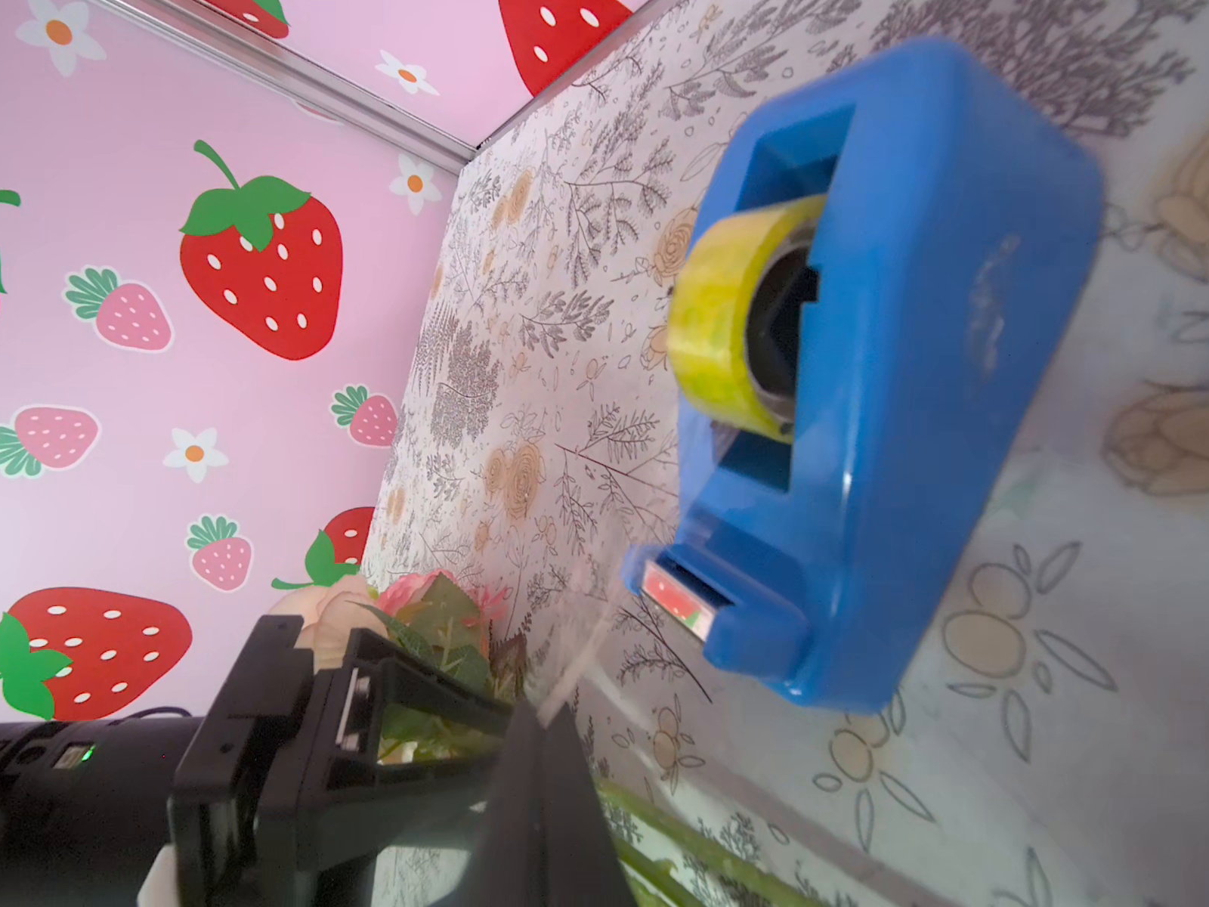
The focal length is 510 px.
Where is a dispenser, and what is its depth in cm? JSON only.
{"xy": [925, 393], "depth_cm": 8.8}
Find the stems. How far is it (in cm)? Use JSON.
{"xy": [709, 849], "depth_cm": 14.1}
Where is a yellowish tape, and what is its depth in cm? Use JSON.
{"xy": [729, 314], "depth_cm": 9.1}
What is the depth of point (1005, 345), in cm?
9.2
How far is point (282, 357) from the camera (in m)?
0.614
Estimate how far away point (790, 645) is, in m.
0.100
